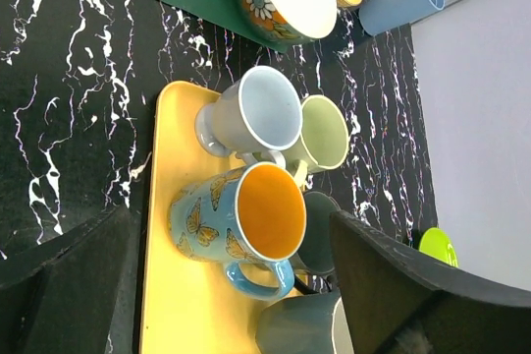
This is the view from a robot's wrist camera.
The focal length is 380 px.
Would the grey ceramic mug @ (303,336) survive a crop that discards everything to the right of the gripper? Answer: no
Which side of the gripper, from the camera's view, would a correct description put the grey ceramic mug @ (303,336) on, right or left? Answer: right
